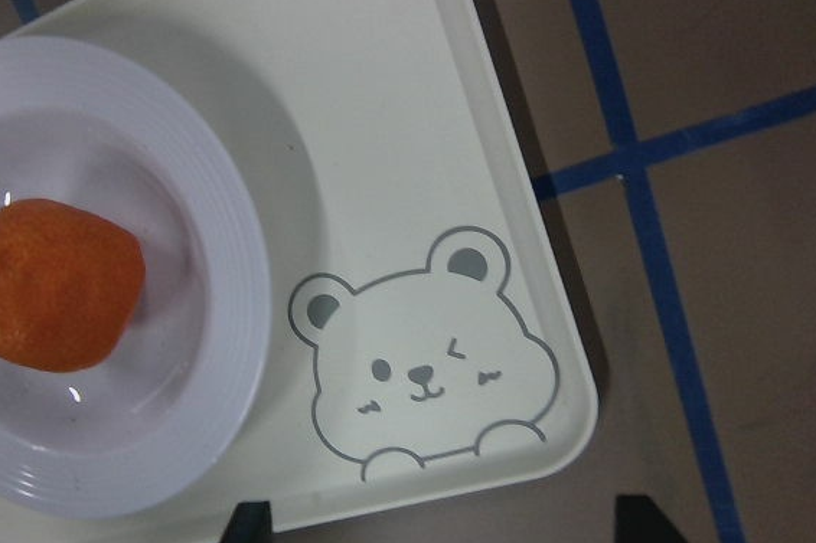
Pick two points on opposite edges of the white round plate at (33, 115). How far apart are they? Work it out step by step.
Actual size ≈ 21.8 cm
Edge pixels: (98, 48), (98, 516)
Size in pixels = 516 − 48 = 468 px
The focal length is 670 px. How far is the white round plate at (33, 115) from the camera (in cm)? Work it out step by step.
Depth = focal length × actual size ÷ size in pixels = 670 × 21.8 ÷ 468 = 31.2 cm
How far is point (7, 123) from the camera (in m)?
0.296
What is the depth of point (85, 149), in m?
0.303
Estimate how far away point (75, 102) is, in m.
0.287
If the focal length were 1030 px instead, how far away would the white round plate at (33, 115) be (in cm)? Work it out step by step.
Depth = focal length × actual size ÷ size in pixels = 1030 × 21.8 ÷ 468 = 48.0 cm
